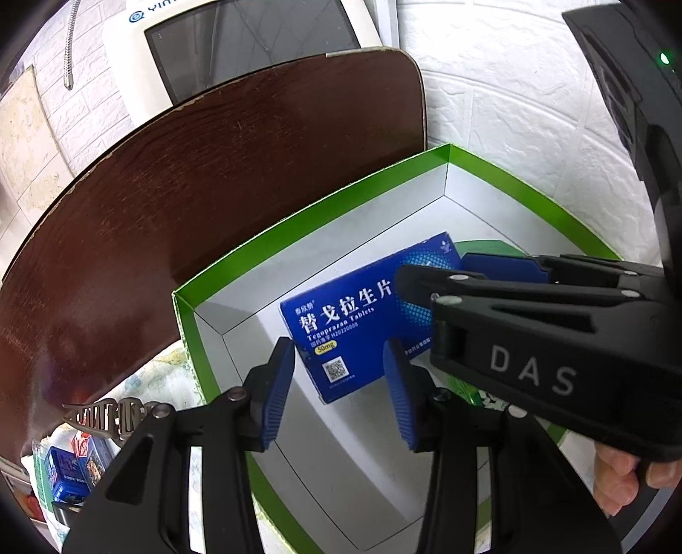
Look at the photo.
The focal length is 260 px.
In this image, is the dark wooden board at (x=212, y=179) over 60 mm away from the camera? Answer in JSON.
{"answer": true}

please estimate depth for the spot at pixel (x=328, y=447)
[mm] Answer in JSON.
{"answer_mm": 139}

Estimate the camera's range to the spot at pixel (x=267, y=273). [mm] Answer in JSON.
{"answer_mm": 185}

